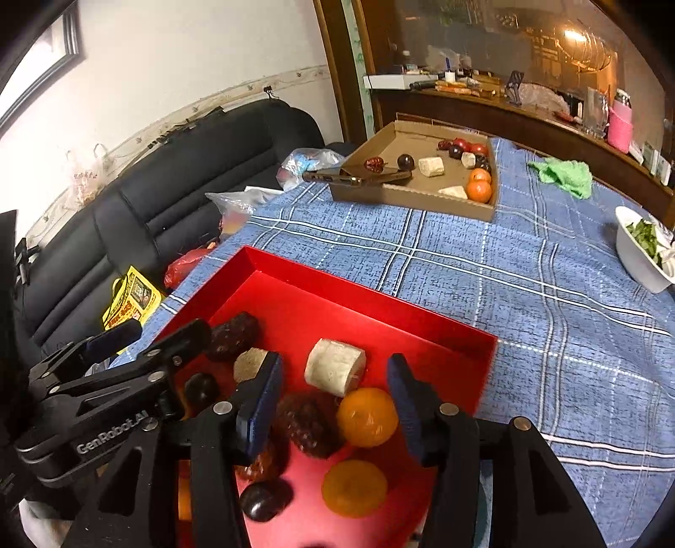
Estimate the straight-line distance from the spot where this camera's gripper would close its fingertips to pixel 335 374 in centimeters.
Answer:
2.3

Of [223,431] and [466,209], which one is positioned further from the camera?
[466,209]

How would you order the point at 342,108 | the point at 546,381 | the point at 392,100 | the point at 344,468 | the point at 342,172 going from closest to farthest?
1. the point at 344,468
2. the point at 546,381
3. the point at 342,172
4. the point at 392,100
5. the point at 342,108

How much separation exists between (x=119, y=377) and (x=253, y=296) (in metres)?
0.166

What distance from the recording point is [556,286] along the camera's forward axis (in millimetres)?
185

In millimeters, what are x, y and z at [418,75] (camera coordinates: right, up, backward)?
(310, 787, -661)

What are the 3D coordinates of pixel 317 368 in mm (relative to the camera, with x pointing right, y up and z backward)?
(-10, -47, -153)

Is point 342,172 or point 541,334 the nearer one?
point 541,334

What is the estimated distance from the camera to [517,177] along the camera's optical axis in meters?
0.328

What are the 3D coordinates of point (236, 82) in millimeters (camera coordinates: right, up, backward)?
(-472, 1006, -879)

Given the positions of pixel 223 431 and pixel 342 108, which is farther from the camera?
pixel 342 108

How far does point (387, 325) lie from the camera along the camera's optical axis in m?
0.196

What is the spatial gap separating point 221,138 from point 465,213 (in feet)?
3.286

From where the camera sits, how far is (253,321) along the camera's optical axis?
19.8 cm

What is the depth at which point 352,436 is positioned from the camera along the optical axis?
128mm

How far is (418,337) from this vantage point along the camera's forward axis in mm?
184

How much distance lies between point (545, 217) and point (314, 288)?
320 millimetres

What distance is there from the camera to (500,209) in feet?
0.905

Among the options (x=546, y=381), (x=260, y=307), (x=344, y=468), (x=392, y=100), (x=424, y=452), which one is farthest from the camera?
(x=392, y=100)

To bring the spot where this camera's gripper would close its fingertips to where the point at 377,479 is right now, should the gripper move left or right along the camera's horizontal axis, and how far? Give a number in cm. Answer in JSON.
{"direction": "right", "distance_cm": 2.1}

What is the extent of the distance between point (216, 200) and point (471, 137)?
2.430 ft

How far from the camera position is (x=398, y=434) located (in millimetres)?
142

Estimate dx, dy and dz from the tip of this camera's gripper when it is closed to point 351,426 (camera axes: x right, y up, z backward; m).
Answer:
(0.009, -0.039, 0.000)

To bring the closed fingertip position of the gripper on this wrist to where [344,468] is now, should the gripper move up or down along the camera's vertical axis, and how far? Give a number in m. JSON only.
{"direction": "down", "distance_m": 0.058}

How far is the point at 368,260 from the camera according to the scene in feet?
0.816

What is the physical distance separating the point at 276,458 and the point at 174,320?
14.3 centimetres

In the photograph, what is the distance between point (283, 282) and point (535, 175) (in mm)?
471
